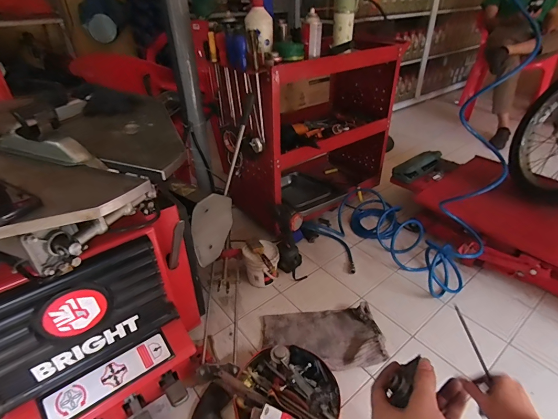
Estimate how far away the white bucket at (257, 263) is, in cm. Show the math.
Edges: (260, 239), (260, 287)
Actual size: about 17.0 cm
Size in pixels = 287 - 239 = 48 px
Focal length: about 330 px
Distance from the camera = focal length * actual size / size in pixels = 330 * 17.0 / 48 = 116.9 cm
